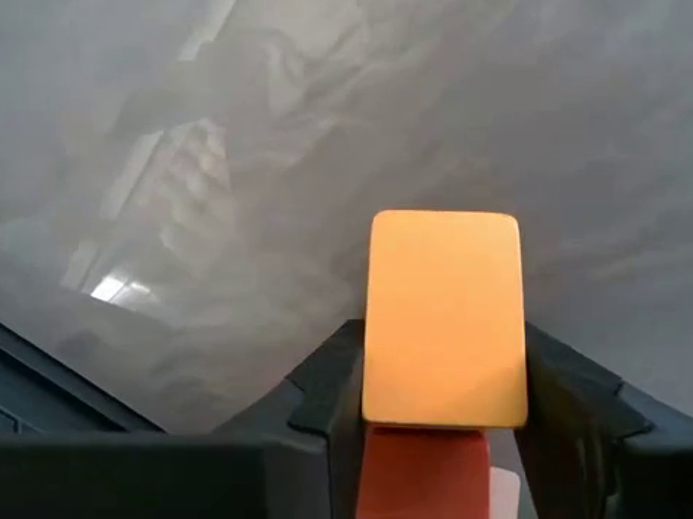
In real life, the orange block at (447, 338) is about four centimetres long.
The range from the camera to the orange block at (447, 338) is nine centimetres.
Side to side, the width of the orange block at (447, 338) is about three centimetres.
